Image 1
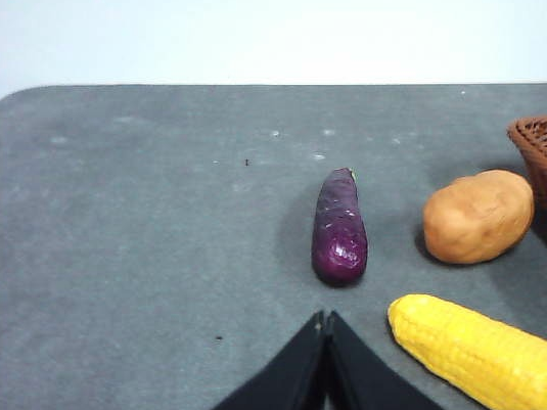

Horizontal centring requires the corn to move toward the left.
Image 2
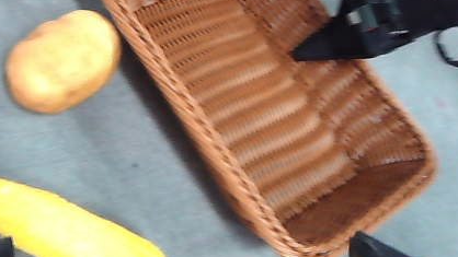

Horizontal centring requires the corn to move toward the right.
